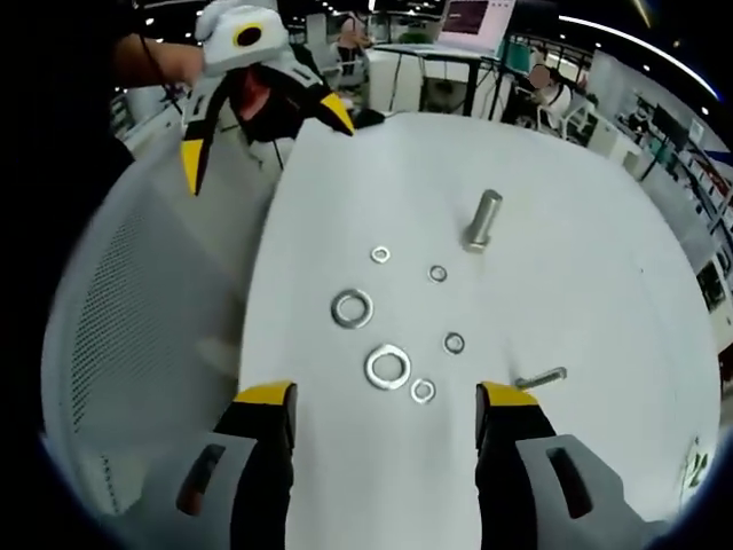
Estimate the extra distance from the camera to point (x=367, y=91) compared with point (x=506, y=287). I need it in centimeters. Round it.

Approx. 155 centimetres

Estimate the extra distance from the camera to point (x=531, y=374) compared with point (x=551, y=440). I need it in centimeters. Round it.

Approx. 12 centimetres

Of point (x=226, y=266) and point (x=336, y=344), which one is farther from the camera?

Point (x=226, y=266)

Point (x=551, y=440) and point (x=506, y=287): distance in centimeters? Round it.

Approx. 18 centimetres

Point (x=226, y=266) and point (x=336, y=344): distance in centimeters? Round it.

Approx. 15 centimetres

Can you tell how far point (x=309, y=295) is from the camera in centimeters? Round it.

Approx. 21 centimetres

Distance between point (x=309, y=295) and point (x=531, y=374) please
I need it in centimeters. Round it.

Approx. 21 centimetres

